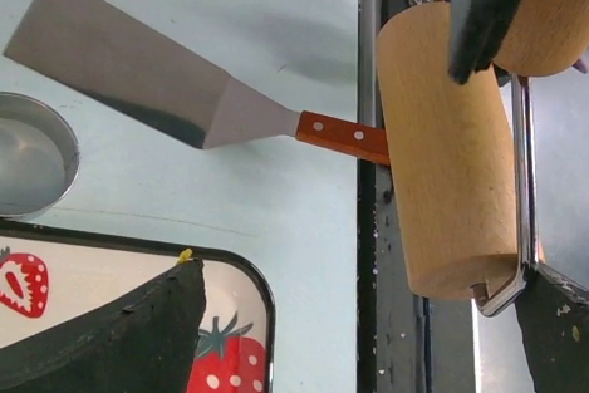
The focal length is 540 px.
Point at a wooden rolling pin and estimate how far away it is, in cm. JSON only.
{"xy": [446, 118], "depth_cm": 16.8}
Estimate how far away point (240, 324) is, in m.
0.381
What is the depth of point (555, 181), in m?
0.673
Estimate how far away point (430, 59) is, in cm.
17.7
